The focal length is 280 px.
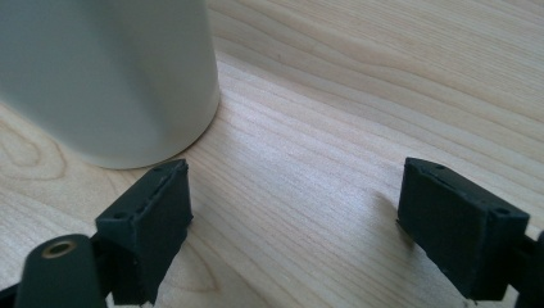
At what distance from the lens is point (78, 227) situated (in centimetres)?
9.9

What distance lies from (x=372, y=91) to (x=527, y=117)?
69 mm

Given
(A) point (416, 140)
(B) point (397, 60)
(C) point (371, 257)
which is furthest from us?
(B) point (397, 60)

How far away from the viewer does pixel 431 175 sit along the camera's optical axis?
0.075 metres

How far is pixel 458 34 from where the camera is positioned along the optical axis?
0.496 feet

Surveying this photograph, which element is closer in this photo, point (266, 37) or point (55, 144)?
point (55, 144)

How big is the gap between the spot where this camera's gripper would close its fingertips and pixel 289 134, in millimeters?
16

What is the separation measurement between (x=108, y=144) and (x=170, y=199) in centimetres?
3.6

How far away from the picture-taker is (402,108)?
12.6 centimetres

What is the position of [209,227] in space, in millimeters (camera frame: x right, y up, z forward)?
(-22, -27, 100)

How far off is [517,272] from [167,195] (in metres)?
0.080

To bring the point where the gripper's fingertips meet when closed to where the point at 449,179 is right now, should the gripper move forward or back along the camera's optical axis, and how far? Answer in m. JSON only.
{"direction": "back", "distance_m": 0.041}

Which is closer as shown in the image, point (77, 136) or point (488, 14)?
point (77, 136)

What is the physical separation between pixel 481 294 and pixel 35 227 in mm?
136

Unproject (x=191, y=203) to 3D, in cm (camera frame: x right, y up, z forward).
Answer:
(-3.0, -1.9, 10.4)

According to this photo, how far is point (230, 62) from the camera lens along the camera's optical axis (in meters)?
0.139

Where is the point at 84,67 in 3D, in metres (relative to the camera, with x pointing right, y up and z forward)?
(-0.042, 0.019, 0.062)

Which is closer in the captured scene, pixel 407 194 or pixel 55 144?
pixel 407 194

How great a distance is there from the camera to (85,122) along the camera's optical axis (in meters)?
0.078

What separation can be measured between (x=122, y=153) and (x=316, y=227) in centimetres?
7.3

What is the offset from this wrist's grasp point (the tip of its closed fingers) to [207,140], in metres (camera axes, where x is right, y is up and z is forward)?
(-0.036, 0.012, 0.005)

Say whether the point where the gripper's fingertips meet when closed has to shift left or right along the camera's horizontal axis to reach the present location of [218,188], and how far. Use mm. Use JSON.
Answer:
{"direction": "left", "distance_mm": 29}

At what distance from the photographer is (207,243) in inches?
3.83

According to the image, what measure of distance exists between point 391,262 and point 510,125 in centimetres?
8.6

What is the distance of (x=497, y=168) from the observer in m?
0.112

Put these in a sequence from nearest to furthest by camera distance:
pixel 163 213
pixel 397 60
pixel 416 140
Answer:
pixel 163 213, pixel 416 140, pixel 397 60

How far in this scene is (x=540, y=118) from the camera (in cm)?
12.4
